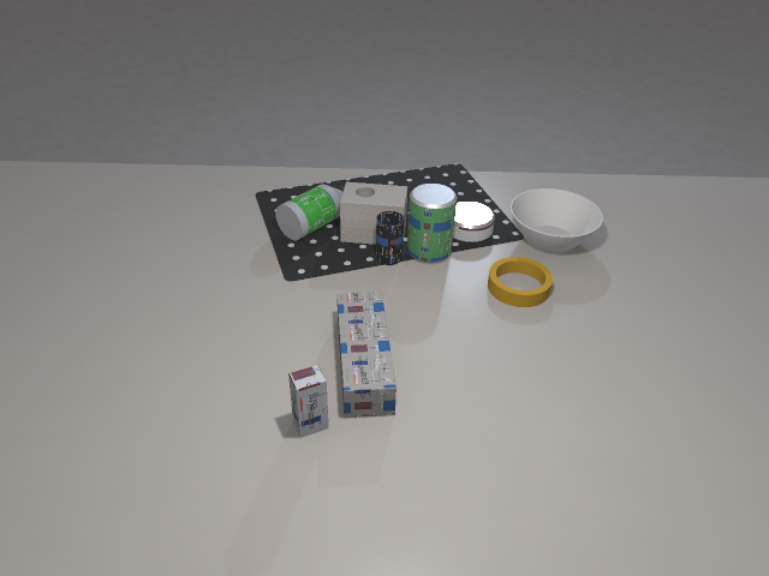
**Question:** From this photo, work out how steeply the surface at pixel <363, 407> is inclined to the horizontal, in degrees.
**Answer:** 90

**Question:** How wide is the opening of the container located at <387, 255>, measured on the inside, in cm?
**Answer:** 4.1

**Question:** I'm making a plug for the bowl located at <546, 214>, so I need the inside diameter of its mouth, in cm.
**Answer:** 14.6

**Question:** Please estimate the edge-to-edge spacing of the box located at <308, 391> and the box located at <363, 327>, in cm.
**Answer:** 2.3

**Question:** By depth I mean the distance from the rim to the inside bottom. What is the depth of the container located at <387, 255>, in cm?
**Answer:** 7.3

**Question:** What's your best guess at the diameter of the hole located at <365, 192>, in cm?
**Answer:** 3.3

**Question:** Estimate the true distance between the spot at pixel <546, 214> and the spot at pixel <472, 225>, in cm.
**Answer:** 15.1

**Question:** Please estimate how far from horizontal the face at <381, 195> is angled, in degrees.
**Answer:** 1

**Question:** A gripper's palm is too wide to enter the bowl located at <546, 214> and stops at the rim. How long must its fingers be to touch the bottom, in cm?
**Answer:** 5.5

